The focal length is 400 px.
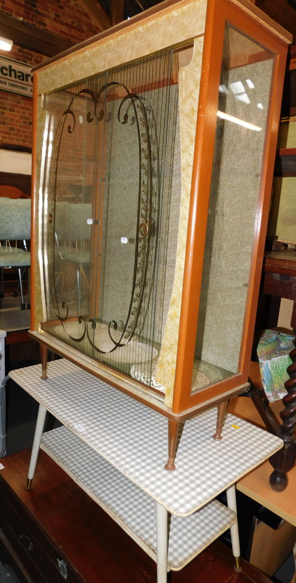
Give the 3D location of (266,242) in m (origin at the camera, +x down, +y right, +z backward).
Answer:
(-0.19, 0.47, -1.58)

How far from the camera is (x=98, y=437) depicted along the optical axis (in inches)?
43.0

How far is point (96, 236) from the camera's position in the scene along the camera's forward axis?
50.3 inches

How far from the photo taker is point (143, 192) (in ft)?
3.54

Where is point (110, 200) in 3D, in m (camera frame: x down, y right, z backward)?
(-0.27, -0.11, -1.21)

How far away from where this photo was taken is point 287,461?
1220 mm

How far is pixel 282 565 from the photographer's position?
1.72 metres

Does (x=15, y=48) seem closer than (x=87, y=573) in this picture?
No

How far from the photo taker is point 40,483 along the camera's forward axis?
1.54 m

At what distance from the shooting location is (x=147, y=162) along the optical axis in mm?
1066

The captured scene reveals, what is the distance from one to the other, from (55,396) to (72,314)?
27cm

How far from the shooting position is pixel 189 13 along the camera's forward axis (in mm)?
820

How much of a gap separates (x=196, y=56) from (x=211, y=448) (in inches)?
37.2

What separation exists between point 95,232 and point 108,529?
3.23 ft

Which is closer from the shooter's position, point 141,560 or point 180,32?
point 180,32

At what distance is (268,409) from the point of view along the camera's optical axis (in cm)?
142

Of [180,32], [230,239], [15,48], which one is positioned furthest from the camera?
[15,48]

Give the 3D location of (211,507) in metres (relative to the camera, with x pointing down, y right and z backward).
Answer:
(0.67, 0.20, -1.24)

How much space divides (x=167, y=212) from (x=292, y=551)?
169cm

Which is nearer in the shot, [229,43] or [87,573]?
[229,43]

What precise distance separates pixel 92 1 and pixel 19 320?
15.4 feet

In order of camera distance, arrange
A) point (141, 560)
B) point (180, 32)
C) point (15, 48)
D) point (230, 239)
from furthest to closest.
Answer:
point (15, 48), point (141, 560), point (230, 239), point (180, 32)

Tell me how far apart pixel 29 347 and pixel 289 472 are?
2290 mm
